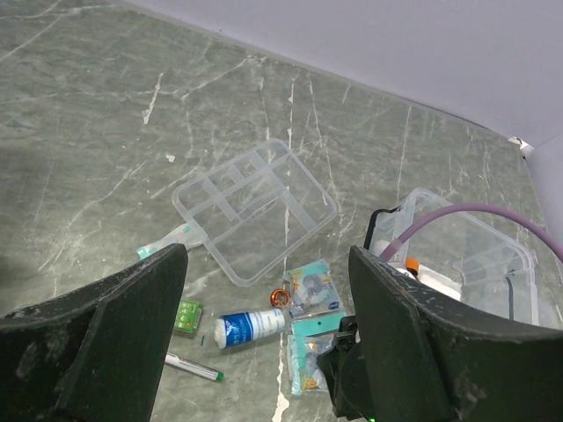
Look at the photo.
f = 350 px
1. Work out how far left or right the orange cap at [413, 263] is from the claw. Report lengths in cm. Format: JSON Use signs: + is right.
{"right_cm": 19.9}
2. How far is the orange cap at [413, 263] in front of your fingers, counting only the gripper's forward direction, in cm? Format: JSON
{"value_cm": 19.9}
